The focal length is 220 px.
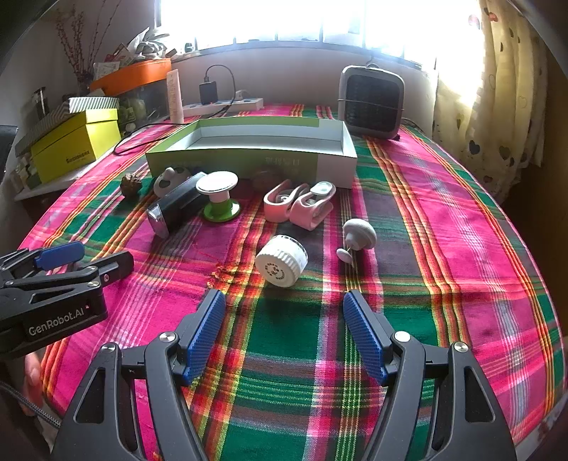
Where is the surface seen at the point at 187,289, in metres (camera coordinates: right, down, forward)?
(-0.061, 0.034, 0.128)

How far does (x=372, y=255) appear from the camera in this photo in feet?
0.487

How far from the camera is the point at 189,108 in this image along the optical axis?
1.628 ft

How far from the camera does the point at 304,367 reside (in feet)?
0.313

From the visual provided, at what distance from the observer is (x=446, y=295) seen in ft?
0.386

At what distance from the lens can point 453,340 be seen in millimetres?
94

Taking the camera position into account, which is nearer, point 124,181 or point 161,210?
point 161,210

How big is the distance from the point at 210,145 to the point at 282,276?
0.878 ft

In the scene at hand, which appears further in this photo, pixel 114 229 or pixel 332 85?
pixel 332 85

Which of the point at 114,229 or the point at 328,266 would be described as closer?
the point at 328,266

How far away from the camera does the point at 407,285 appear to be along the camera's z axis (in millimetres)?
128

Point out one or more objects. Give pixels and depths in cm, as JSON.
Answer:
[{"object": "table", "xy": [444, 220], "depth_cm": 17.9}, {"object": "box", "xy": [249, 156], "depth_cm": 20.2}, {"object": "white cap", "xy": [281, 261], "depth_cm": 11.6}]

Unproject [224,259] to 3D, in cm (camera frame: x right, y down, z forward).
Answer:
(-4.0, 1.5, 14.7)

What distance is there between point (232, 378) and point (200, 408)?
0.024m

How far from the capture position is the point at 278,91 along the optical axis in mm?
583

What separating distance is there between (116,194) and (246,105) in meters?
0.403

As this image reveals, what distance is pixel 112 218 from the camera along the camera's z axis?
0.605 ft

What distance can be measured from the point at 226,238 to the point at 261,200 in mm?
54
